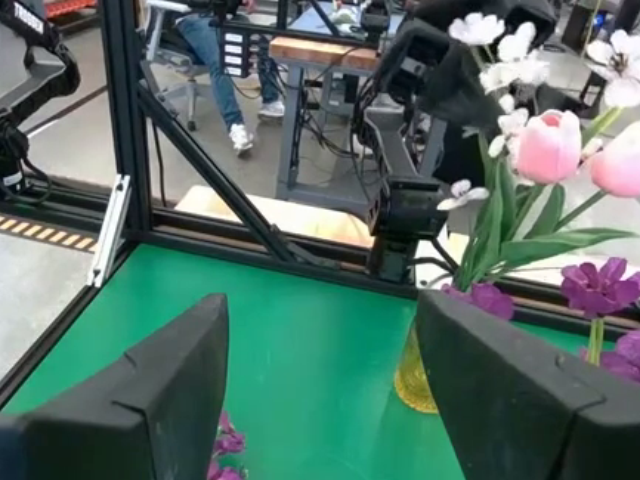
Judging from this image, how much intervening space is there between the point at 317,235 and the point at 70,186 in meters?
0.41

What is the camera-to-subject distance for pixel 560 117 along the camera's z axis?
0.987 feet

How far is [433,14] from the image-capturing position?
0.40m

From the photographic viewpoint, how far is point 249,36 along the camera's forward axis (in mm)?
1857

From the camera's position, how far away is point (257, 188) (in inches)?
93.09

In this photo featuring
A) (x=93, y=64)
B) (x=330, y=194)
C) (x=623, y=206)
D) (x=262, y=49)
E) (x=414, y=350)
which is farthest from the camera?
(x=93, y=64)

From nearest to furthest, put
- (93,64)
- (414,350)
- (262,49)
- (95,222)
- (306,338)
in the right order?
(414,350) → (306,338) → (95,222) → (262,49) → (93,64)

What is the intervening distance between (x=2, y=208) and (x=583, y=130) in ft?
2.48

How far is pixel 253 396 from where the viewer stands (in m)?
0.49

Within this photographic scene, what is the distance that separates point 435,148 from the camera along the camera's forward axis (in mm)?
1836

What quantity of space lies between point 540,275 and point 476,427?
2.273 feet

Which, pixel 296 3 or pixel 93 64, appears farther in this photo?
pixel 93 64

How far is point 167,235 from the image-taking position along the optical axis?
668mm

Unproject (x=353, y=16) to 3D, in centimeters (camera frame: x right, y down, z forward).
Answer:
(14.0, -95.2, 204.7)

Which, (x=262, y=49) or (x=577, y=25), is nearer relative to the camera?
(x=262, y=49)

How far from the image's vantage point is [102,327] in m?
0.53

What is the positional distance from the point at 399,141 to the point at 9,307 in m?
1.55

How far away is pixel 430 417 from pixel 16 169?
67.3 centimetres

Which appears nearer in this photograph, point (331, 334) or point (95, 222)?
point (331, 334)

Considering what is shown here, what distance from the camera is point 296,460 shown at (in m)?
0.44

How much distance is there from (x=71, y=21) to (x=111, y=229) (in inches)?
193.15

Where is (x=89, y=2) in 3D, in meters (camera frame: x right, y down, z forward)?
(-2.354, -2.434, 4.601)

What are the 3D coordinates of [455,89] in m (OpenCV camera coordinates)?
(0.108, -0.121, 0.395)
